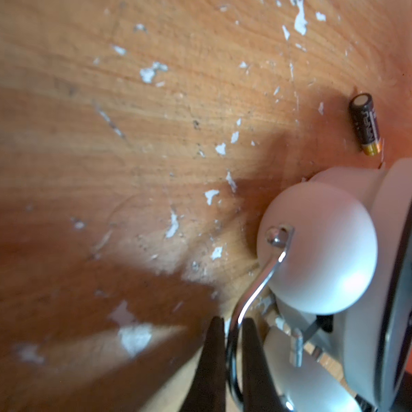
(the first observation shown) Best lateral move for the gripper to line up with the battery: right.
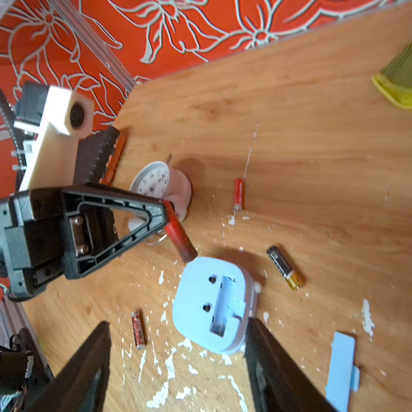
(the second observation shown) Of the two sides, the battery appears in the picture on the left.
